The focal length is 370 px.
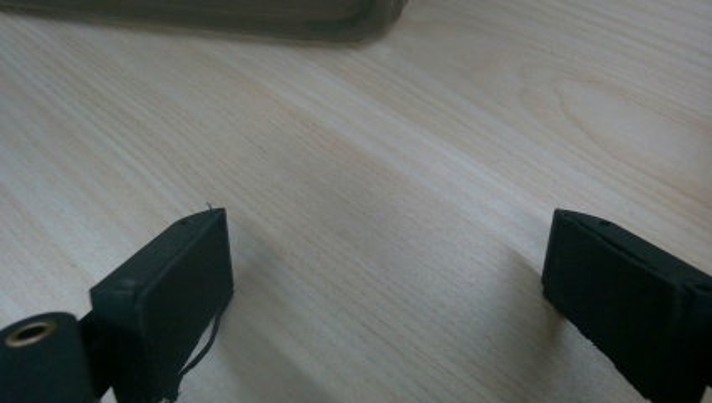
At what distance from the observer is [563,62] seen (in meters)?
0.142

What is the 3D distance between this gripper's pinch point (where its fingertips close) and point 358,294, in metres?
0.024

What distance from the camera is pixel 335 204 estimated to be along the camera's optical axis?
0.372 ft

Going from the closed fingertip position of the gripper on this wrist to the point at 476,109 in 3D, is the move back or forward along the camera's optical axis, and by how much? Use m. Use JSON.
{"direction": "forward", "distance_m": 0.019}

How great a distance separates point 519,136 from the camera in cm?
12.5

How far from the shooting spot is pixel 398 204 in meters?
0.113

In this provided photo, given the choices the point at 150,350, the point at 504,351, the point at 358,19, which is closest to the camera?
the point at 150,350

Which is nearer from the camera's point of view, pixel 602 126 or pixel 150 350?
pixel 150 350

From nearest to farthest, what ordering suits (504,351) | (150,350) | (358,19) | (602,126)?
(150,350) < (504,351) < (602,126) < (358,19)

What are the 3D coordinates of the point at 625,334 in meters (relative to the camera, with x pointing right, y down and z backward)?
(0.047, 0.024, -0.064)

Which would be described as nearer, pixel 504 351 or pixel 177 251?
pixel 177 251

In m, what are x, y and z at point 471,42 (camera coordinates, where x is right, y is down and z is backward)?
(0.047, -0.064, -0.148)

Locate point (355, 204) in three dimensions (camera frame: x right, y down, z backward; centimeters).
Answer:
(0.0, 0.1, -11.3)

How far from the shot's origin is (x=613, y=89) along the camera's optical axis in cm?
13.5

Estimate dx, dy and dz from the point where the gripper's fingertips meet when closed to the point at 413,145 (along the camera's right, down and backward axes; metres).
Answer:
(0.011, -0.025, -0.011)

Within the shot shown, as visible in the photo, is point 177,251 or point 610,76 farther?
point 610,76

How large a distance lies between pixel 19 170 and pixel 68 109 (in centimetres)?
2.7

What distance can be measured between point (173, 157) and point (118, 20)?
0.265 ft

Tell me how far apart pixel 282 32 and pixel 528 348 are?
142 mm

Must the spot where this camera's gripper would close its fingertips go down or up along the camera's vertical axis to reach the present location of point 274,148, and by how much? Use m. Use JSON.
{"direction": "up", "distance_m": 0.024}

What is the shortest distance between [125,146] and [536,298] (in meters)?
0.138

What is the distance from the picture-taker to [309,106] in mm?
132

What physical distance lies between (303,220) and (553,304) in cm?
7.3

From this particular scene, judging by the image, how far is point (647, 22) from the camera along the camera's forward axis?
153 mm

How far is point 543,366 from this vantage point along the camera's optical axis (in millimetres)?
92

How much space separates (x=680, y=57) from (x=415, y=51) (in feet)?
0.343

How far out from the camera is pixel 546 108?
0.431ft
